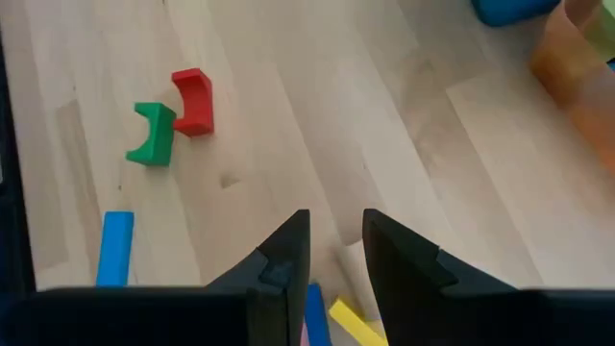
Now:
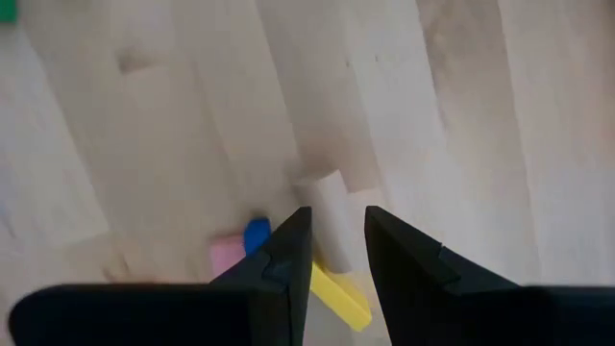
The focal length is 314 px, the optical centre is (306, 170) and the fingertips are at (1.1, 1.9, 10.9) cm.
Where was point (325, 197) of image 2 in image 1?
[357, 259]
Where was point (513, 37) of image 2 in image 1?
[479, 140]
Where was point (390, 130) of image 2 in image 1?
[401, 208]
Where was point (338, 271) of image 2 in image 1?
[372, 317]
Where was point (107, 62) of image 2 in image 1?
[214, 183]
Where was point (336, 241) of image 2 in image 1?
[368, 292]
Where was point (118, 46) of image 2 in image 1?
[222, 172]
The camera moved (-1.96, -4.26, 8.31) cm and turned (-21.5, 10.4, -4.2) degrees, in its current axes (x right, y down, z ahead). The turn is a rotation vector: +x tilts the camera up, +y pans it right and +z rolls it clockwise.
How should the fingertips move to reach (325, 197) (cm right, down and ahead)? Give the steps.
In image 1: (357, 259)
Lens distortion: small
Corrected for the turn = (357, 259) rotated by (21.5, -10.4, 4.2) degrees = (296, 140)
Parallax in y = 140 − 197 = -57 px
Pixels from centre = 140 − 170 = -30 px
Depth = (focal length × move down − pixels from centre × move ahead) ÷ parallax = (314 × (-4.26) − (-30) × 8.31) ÷ (-57) = (-1337.64 − (-249.3)) ÷ (-57) = -1088.34 ÷ (-57) = 19.1 cm
Right of the camera = (x − centre x) × depth ÷ focal length = (325 − 306) × 19.1 ÷ 314 = 1.2 cm
Down from the camera = (y − centre y) × depth ÷ focal length = (197 − 170) × 19.1 ÷ 314 = 1.6 cm
Offset = (right, down, depth) − fingertips = (1.2, 1.6, 19.1) − (1.1, 1.9, 10.9) = (0.1, -0.3, 8.2) cm
Would closing now pinch that exact spot? no
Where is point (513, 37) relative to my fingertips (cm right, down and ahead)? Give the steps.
In image 1: (479, 140)
Lens distortion: small
Corrected for the turn = (479, 140) rotated by (21.5, -10.4, 4.2) degrees = (430, 30)
Parallax in x = 430 − 513 = -83 px
Pixels from centre = 430 − 306 = 124 px
Depth = (focal length × move right − pixels from centre × move ahead) ÷ parallax = (314 × (-1.96) − 124 × 8.31) ÷ (-83) = (-615.44 − 1030.44) ÷ (-83) = -1645.88 ÷ (-83) = 19.8 cm
Right of the camera ≈ 13.3 cm
Down from the camera ≈ -8.5 cm
Offset = (right, down, depth) − fingertips = (13.3, -8.5, 19.8) − (1.1, 1.9, 10.9) = (12.2, -10.4, 8.9) cm
Would closing now pinch that exact spot? no
